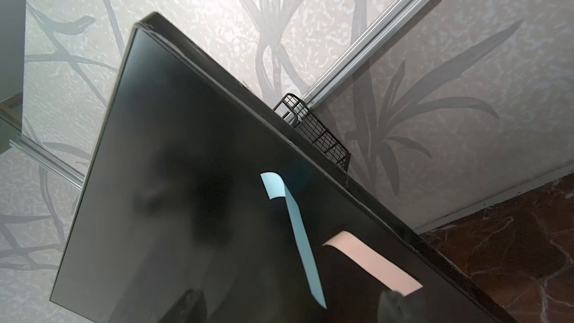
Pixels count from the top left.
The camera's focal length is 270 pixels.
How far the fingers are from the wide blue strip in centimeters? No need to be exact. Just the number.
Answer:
7
